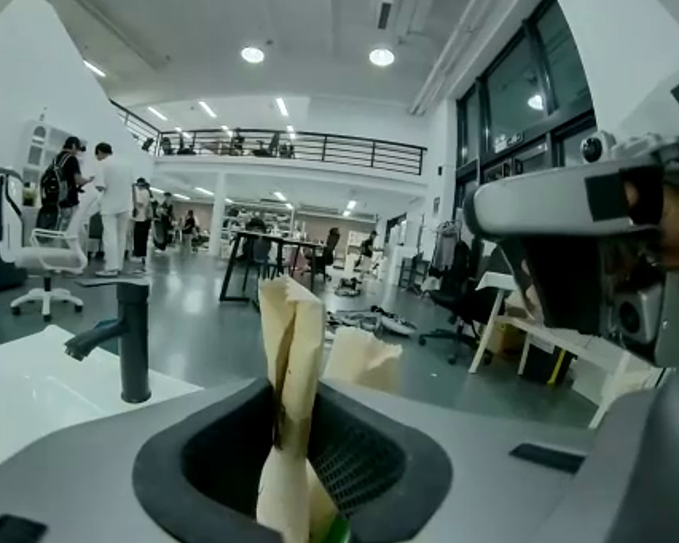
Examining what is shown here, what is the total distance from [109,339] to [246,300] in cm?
250.5

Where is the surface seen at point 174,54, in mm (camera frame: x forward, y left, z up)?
(4280, 4290, 6205)

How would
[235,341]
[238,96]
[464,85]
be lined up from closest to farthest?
[235,341] → [464,85] → [238,96]

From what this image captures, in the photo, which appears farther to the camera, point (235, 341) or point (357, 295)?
point (357, 295)

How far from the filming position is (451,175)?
5320 millimetres

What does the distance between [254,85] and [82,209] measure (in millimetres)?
6533

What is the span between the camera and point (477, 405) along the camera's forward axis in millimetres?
1374

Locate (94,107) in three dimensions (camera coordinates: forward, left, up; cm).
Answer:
(215.4, 380.6, 273.2)

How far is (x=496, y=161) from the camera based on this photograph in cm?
382.7

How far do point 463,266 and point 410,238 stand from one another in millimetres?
2279

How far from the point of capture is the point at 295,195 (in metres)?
6.83

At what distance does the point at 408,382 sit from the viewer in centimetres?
155.6

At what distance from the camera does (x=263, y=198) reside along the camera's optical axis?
6.90m

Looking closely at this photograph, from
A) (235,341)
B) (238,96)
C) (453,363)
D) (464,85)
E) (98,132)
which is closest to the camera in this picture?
(235,341)

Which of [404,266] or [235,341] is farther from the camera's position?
[404,266]

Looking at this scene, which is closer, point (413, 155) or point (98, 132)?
point (98, 132)

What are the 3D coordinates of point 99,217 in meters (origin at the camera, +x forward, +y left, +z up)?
(2.587, 3.722, 0.861)

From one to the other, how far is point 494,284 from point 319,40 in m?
6.42

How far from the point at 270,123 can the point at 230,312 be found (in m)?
6.66

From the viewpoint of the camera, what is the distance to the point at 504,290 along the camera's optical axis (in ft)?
5.83

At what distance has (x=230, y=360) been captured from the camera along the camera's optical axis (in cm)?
134.7

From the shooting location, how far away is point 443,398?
140.7cm

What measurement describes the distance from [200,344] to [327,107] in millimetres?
7134
